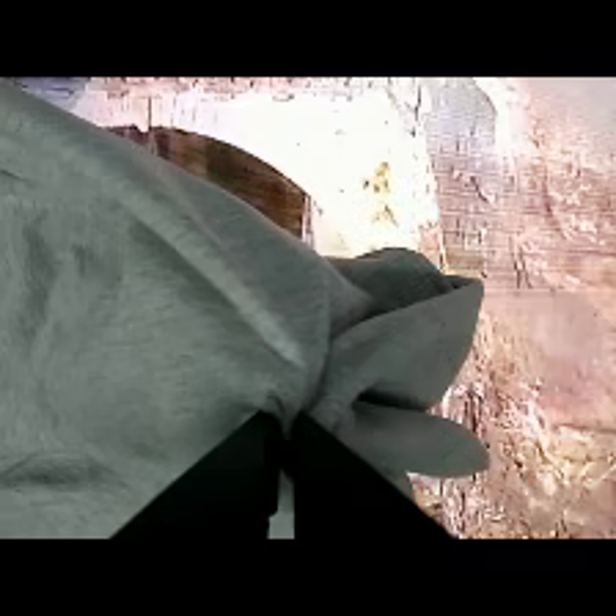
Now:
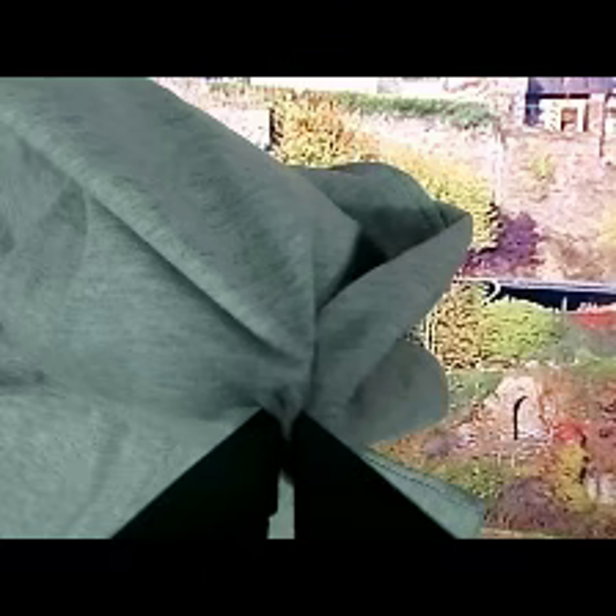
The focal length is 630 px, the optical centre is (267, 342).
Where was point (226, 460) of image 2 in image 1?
on the gripper
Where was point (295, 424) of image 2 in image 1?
on the gripper
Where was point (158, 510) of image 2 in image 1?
on the gripper
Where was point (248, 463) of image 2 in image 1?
on the gripper
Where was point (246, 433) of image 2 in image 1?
on the gripper
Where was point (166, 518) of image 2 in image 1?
on the gripper
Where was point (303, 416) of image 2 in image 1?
on the gripper
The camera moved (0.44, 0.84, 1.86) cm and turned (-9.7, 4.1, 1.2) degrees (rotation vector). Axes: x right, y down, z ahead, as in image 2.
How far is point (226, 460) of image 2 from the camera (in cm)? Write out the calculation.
Match in image 1: it moves with the camera, so can't triangulate
Depth by eye ≈ 12.8 cm
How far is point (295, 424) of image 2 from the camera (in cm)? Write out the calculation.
Match in image 1: it moves with the camera, so can't triangulate
Depth by eye ≈ 15.1 cm
